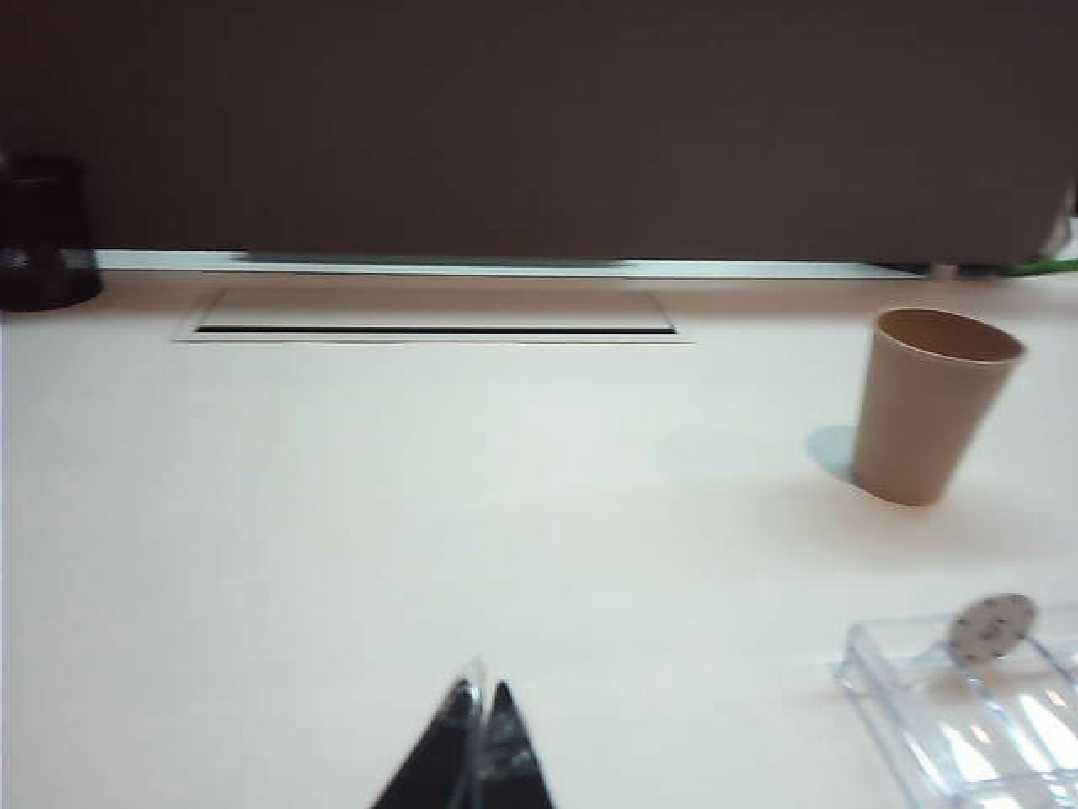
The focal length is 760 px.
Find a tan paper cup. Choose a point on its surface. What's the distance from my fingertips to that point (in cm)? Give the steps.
Where the fingertips would meet: pixel (478, 713), depth ≈ 9.5 cm
Tan paper cup: pixel (940, 366), depth ≈ 37.6 cm
Ahead = object depth − fingertip depth = 37.6 − 9.5 = 28.1 cm
Right of the fingertips ≈ 19.9 cm
Down from the fingertips ≈ -5.8 cm
Straight-line distance = √(ahead² + right² + down²) = √(28.1² + 19.9² + (-5.8)²) = 34.9 cm
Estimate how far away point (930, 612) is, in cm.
34.8
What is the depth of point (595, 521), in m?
0.393
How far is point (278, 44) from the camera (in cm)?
58.7
